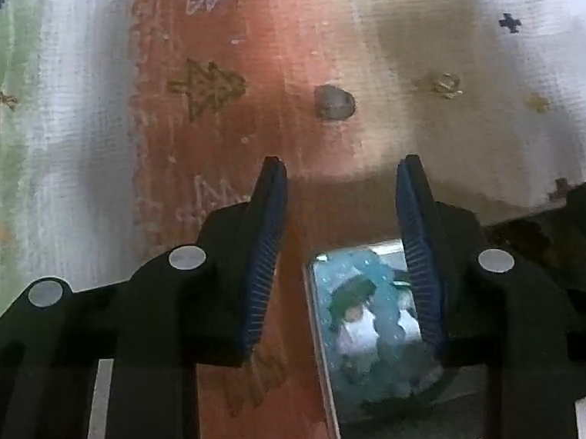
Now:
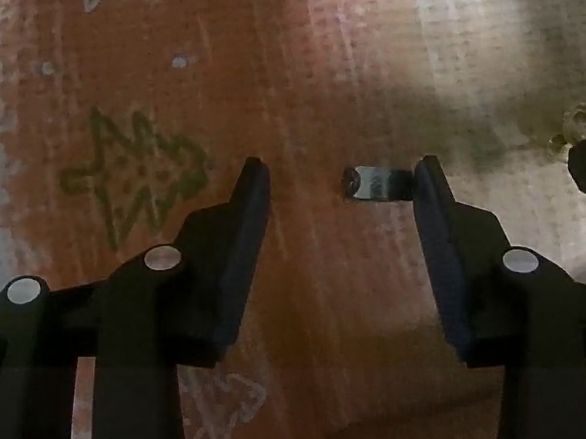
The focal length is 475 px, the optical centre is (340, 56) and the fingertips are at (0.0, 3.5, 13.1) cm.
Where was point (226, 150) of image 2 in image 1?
[256, 81]
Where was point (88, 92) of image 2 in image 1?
[186, 50]
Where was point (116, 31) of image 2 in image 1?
[203, 24]
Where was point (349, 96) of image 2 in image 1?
[318, 61]
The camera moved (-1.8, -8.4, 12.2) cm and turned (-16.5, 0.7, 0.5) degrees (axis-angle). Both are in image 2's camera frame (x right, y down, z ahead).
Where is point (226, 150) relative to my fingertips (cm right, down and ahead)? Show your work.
In image 1: (256, 81)
Lens distortion: small
Without the rotation = (256, 81) rotated by (16.5, -0.7, -0.5) degrees = (247, -57)
Shift in y = -57 - 150 = -207 px
Pixels from centre = -57 - 56 = -113 px
Depth = (focal length × move down - pixels from centre × move ahead) / shift = (475 × (-8.4) - (-113) × 12.2) / (-207) = (-3990 - (-1378.6)) / (-207) = -2611.4 / (-207) = 12.6 cm
Right of the camera = (x - centre x) × depth / focal length = (226 - 340) × 12.6 / 475 = -3.0 cm
Down from the camera = (y - centre y) × depth / focal length = (150 - 56) × 12.6 / 475 = 2.5 cm
Offset = (right, down, depth) - fingertips = (-3.0, 2.5, 12.6) - (0.0, 3.5, 13.1) = (-3.0, -1.0, -0.5) cm
Is that point where the fingertips would close? maybe
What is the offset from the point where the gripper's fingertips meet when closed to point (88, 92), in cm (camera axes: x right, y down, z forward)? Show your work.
In image 1: (186, 50)
Lens distortion: large, but it mostly cancels out here
Without the rotation = (186, 50) rotated by (16.5, -0.7, -0.5) degrees = (172, -90)
Shift in y = -90 - 92 = -182 px
Pixels from centre = -90 - 56 = -146 px
Depth = (focal length × move down - pixels from centre × move ahead) / shift = (475 × (-8.4) - (-146) × 12.2) / (-182) = (-3990 - (-1781.2)) / (-182) = -2208.8 / (-182) = 12.1 cm
Right of the camera ≈ -7.1 cm
Down from the camera ≈ 1.0 cm
Offset = (right, down, depth) - fingertips = (-7.1, 1.0, 12.1) - (0.0, 3.5, 13.1) = (-7.1, -2.5, -1.0) cm
Is that point where the fingertips would close? no
